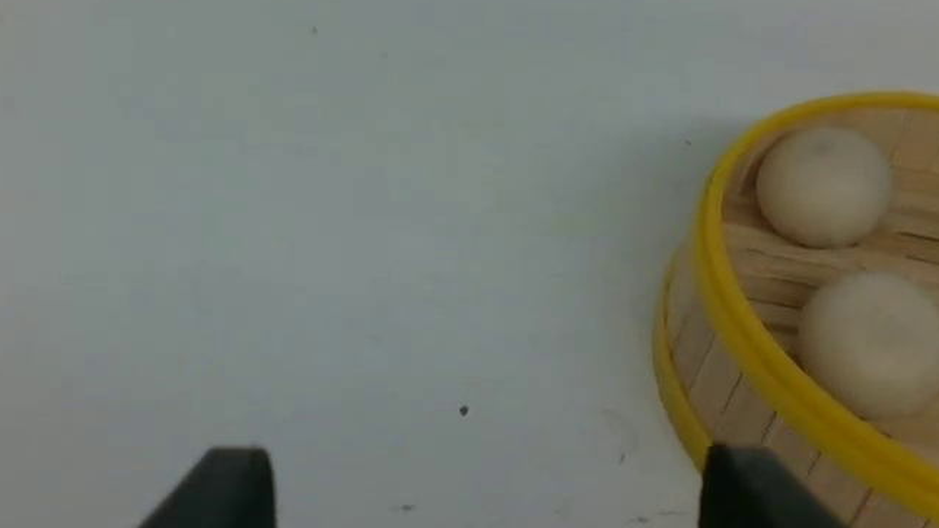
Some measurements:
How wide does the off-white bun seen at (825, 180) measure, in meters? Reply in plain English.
The breadth of the off-white bun seen at (825, 180) is about 0.053 meters.
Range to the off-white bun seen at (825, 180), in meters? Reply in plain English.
The estimated depth of the off-white bun seen at (825, 180) from the camera is 0.520 meters.
